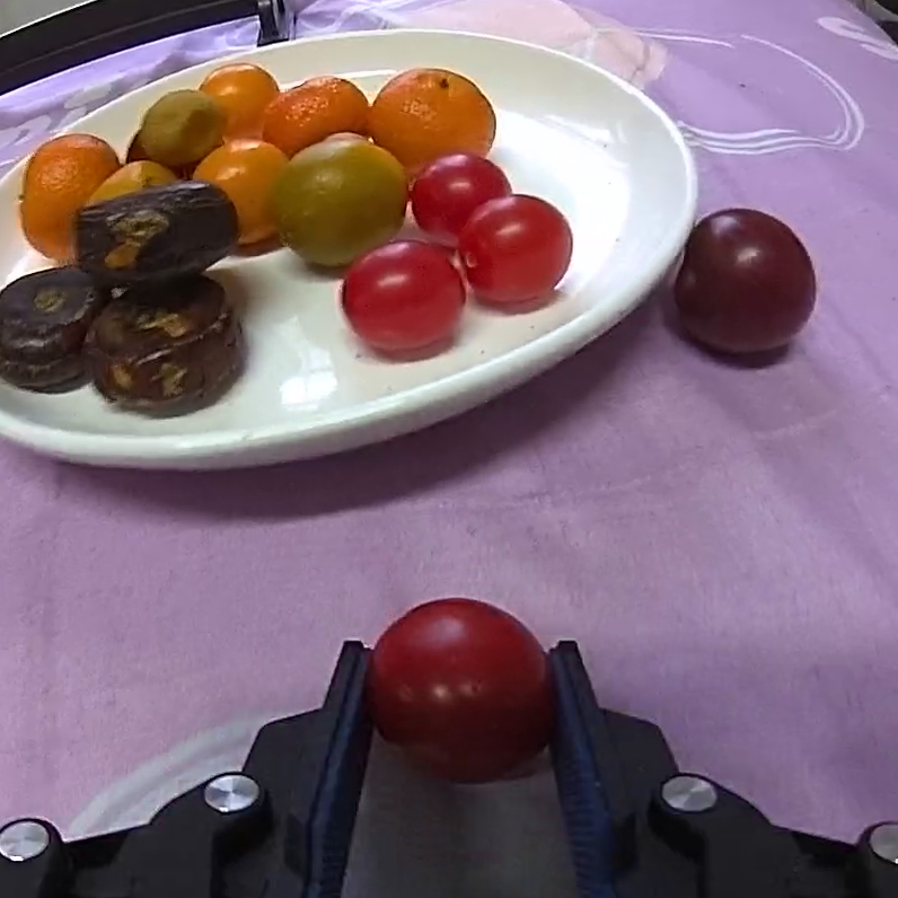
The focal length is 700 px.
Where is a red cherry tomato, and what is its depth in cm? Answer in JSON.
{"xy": [457, 675], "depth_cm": 10.5}
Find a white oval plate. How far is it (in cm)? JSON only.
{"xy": [582, 140], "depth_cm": 23.2}
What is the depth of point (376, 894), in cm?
11.2
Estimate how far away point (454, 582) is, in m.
0.15
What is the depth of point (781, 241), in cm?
16.3
